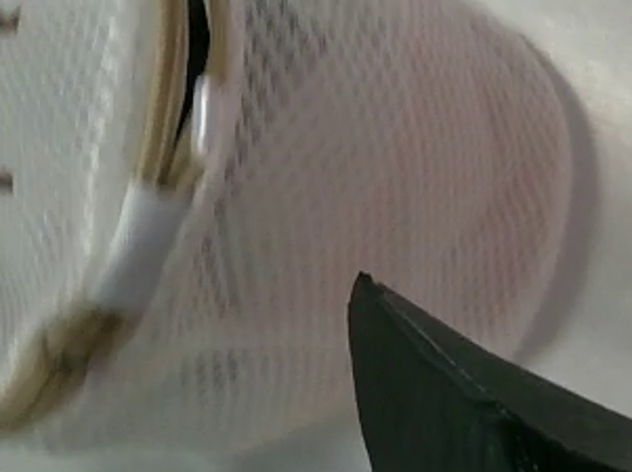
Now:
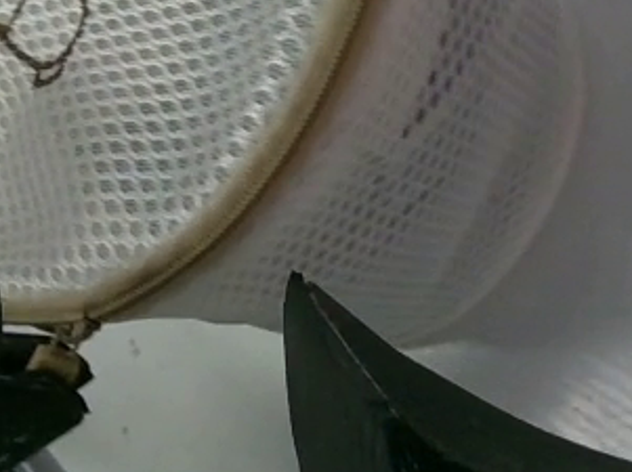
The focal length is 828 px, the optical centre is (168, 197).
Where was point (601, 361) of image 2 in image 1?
hidden
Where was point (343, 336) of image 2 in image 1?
on the gripper
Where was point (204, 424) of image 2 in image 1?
out of view
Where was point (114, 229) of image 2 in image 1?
moved
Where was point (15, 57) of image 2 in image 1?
moved
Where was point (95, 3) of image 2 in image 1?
moved
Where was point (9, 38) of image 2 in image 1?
moved
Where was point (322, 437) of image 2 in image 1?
on the gripper
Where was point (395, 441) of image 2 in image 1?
on the gripper
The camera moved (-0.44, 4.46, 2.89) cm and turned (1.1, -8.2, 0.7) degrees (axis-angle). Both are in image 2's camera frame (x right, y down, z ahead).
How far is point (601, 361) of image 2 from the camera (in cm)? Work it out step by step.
In image 1: hidden, so can't triangulate
Estimated depth ≈ 24.6 cm
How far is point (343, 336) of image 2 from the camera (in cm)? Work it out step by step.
In image 1: it moves with the camera, so can't triangulate
Estimated depth ≈ 11.1 cm
